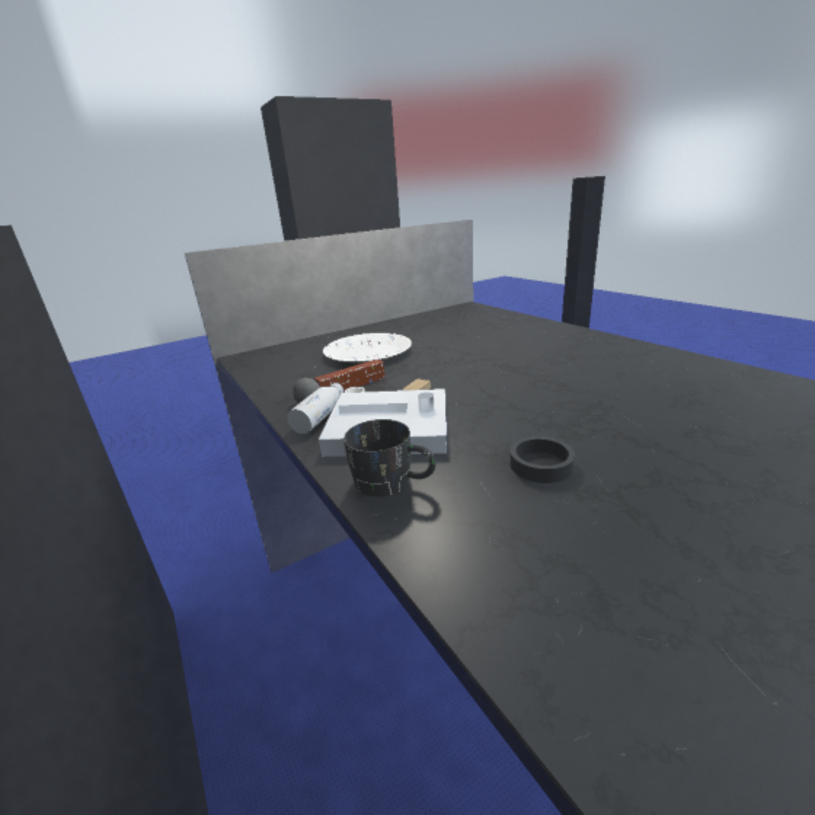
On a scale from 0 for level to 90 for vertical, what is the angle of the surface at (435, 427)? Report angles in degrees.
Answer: Roughly 0°
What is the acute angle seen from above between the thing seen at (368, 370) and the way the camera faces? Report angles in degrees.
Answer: Roughly 55°
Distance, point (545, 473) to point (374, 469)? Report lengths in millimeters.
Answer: Roughly 239 millimetres
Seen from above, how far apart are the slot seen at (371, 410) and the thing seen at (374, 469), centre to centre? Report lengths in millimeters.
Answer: Roughly 178 millimetres
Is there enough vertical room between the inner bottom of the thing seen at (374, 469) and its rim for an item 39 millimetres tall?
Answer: Yes
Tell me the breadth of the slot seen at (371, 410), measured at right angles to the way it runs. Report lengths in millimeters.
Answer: Roughly 52 millimetres
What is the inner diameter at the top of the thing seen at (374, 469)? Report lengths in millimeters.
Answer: Roughly 93 millimetres
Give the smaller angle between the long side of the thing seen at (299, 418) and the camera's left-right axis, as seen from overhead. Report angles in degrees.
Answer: Roughly 70°
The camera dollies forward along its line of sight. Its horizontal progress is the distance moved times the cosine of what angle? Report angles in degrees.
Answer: Roughly 25°
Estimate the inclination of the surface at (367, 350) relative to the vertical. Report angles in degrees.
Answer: Roughly 89°
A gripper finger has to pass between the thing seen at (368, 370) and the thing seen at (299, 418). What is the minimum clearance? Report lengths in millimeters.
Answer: Roughly 23 millimetres
